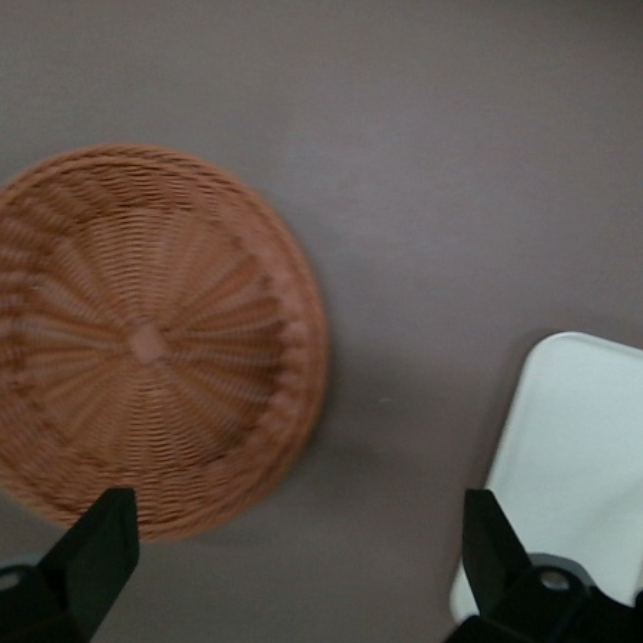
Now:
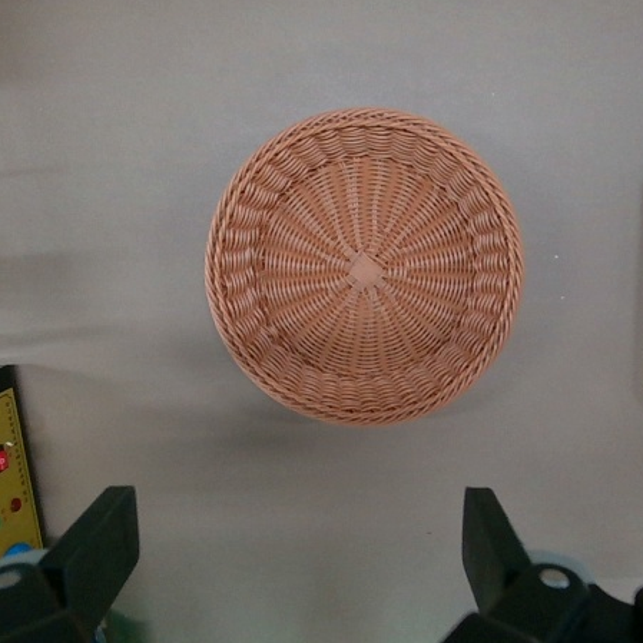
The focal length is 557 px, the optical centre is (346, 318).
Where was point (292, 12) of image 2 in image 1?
[159, 21]
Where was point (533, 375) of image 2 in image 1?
[318, 531]
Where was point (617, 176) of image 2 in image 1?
[481, 330]
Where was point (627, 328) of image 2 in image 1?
[445, 512]
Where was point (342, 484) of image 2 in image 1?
hidden
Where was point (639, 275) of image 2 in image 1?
[475, 454]
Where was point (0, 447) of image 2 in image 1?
out of view
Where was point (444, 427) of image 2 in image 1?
[196, 557]
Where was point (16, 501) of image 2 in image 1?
out of view
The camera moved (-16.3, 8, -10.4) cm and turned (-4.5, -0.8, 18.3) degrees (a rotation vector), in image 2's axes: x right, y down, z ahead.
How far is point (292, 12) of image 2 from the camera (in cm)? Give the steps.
Match in image 1: (159, 21)
Lens distortion: small
With the camera's turn undone = (159, 21) rotated by (4.5, 0.8, -18.3) degrees = (66, 42)
Shift in x = 66 - 292 = -226 px
Pixels from centre = 66 - 346 = -280 px
Depth = (focal length * move right - pixels from centre * move ahead) / shift = (557 * (-16.3) - (-280) * (-10.4)) / (-226) = (-9079.1 - 2912) / (-226) = -11991.1 / (-226) = 53.1 cm
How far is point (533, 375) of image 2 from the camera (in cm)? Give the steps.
Match in image 1: (318, 531)
Lens distortion: small
With the camera's turn undone = (318, 531) rotated by (4.5, 0.8, -18.3) degrees = (386, 480)
Shift in x = 386 - 533 = -147 px
Pixels from centre = 386 - 346 = 40 px
Depth = (focal length * move right - pixels from centre * move ahead) / shift = (557 * (-16.3) - 40 * (-10.4)) / (-147) = (-9079.1 - (-416)) / (-147) = -8663.1 / (-147) = 58.9 cm
